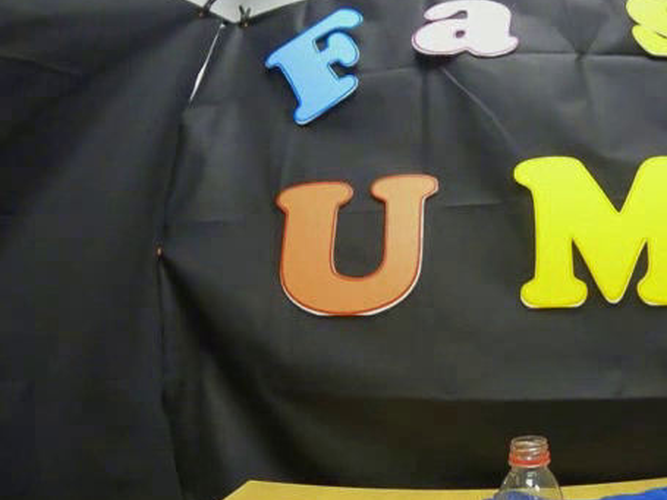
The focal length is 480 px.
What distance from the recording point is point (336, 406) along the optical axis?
0.71 metres

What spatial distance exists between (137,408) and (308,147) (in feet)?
2.12

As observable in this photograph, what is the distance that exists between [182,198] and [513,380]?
748 millimetres

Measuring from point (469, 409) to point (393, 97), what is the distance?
0.67 m

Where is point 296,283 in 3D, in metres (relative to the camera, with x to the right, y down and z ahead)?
(-0.063, 0.064, 0.795)

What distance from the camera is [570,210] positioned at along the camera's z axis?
68.0cm

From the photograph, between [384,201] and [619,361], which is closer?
[619,361]

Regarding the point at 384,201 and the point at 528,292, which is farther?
the point at 384,201

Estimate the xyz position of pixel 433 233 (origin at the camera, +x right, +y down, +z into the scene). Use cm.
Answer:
(16.1, -3.2, 75.1)

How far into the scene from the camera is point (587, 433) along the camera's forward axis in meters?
0.57

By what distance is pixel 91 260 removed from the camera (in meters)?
0.78

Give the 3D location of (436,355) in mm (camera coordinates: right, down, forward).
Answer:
(155, 181, 674)

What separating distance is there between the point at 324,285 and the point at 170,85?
0.69m

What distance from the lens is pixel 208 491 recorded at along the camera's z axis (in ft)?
2.53

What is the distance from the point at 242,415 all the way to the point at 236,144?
2.020 feet

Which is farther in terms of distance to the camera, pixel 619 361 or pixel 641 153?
pixel 641 153

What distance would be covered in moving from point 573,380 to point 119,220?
0.87m

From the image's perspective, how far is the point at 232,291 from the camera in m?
0.83

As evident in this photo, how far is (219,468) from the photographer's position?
2.546 ft

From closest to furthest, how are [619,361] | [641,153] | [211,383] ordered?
1. [619,361]
2. [641,153]
3. [211,383]

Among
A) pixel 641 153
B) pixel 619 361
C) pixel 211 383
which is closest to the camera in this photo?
pixel 619 361

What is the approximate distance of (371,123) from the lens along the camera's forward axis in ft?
2.89

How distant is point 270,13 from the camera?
43.71 inches
